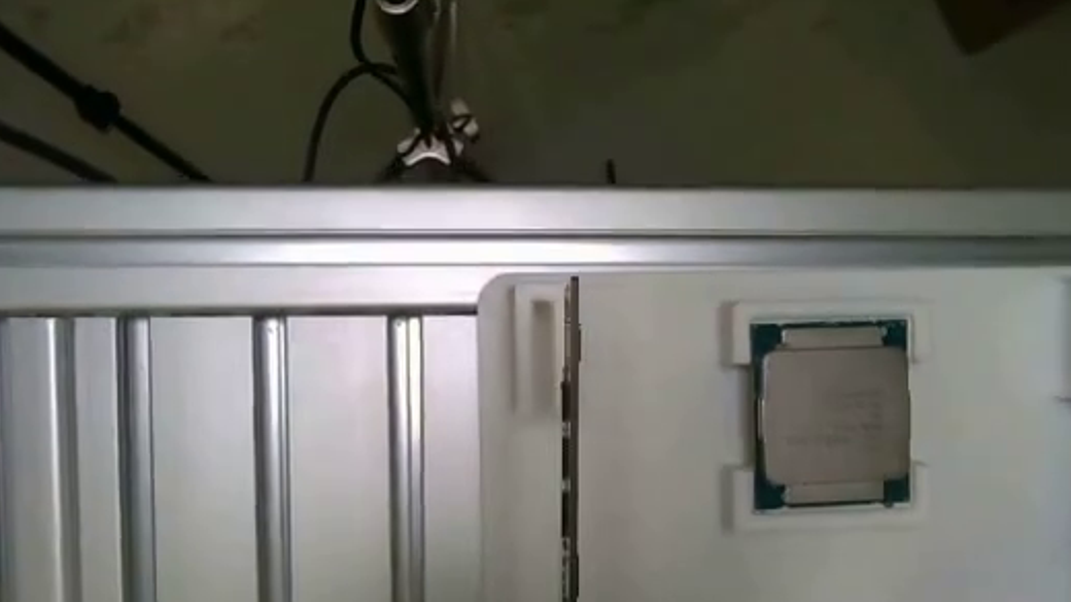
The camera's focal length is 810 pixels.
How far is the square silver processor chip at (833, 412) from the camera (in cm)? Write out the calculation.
Physical span ~ 5.0 cm
Edge pixels: (831, 327), (837, 504)
Apparent span = sqrt((837 - 831)**2 + (504 - 327)**2) = 177 px
Distance from the camera = focal length * physical span / apparent span = 810 * 5.0 / 177 = 22.9 cm
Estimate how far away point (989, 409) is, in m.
0.242
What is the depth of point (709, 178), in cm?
108.5
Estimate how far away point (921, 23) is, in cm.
111.6
